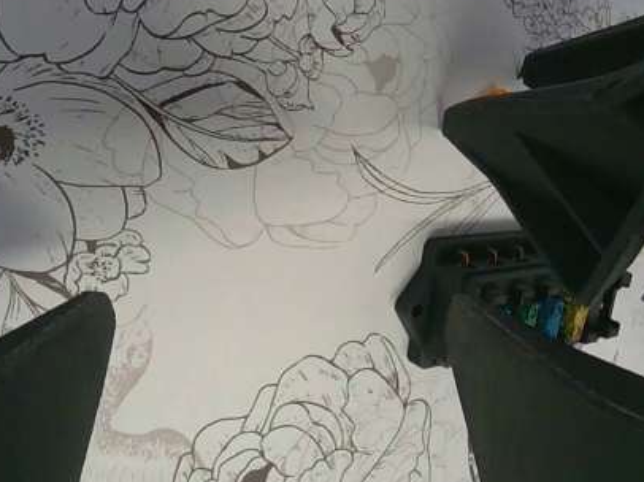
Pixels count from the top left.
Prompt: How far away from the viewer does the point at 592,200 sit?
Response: 0.181 m

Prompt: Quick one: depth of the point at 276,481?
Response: 0.234 m

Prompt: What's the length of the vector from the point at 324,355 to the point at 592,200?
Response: 0.105 m

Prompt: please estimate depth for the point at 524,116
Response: 0.190 m

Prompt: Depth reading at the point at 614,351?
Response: 0.348 m

